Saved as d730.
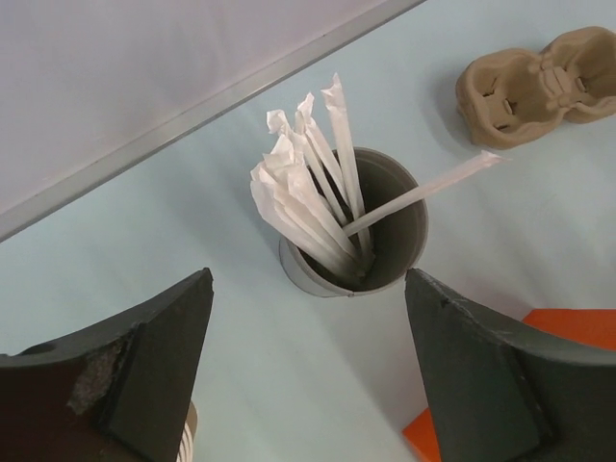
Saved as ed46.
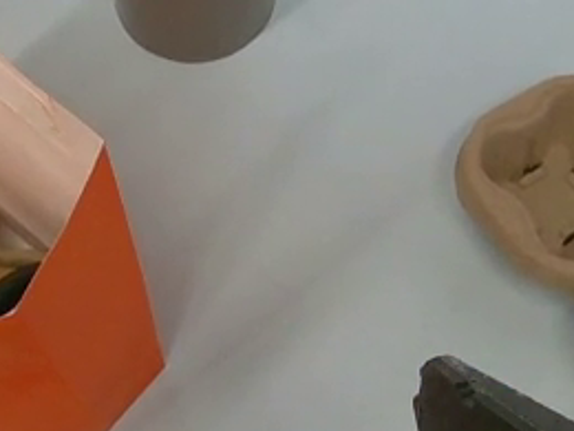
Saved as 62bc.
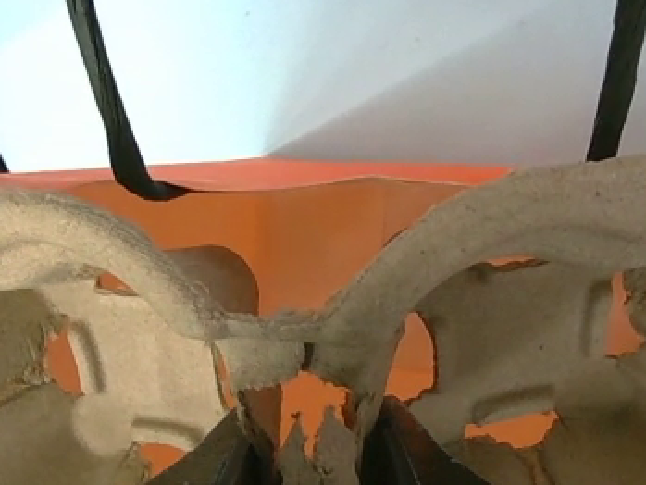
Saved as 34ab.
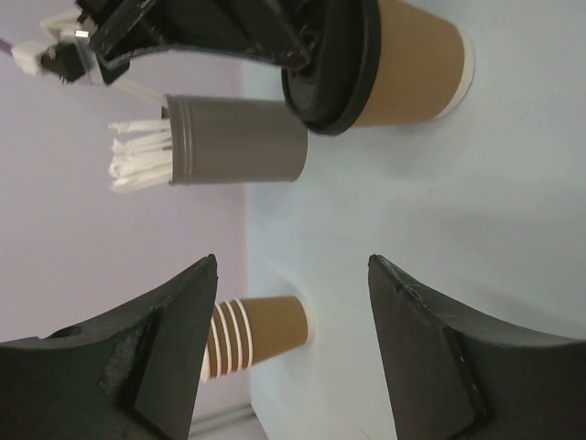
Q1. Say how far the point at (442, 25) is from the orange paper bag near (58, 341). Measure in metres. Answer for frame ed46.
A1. 0.392 m

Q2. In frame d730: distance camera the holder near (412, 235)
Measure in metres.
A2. 0.288 m

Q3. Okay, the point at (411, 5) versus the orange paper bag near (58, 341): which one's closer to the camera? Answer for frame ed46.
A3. The orange paper bag near (58, 341)

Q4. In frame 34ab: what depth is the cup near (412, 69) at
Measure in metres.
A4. 0.199 m

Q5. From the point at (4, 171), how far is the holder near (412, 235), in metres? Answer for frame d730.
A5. 0.375 m

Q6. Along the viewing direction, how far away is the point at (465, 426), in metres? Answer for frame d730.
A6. 0.093 m

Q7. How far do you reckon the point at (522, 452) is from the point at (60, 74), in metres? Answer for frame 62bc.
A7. 0.358 m

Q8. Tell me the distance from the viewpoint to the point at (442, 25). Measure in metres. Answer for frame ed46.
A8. 0.582 m

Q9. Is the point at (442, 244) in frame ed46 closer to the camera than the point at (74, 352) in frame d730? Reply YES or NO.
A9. NO

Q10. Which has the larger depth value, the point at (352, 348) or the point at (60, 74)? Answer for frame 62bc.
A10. The point at (60, 74)

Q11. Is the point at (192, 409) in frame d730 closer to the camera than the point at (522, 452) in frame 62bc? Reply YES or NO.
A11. NO

